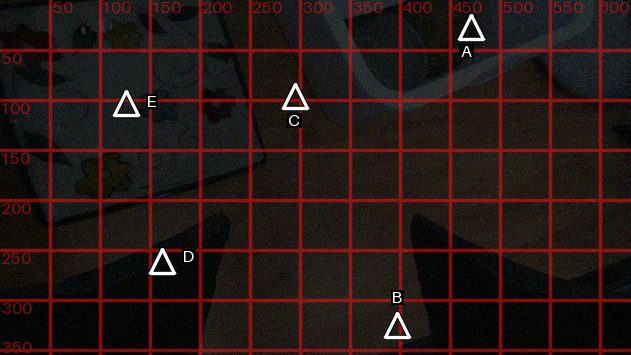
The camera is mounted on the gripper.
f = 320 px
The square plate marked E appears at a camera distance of 322 mm.
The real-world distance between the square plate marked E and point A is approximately 425 mm.
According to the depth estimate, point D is 89 mm from the camera.
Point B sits 384 mm from the camera.
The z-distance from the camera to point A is 418 mm.
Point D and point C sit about 325 mm from each other.
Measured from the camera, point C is 388 mm away.
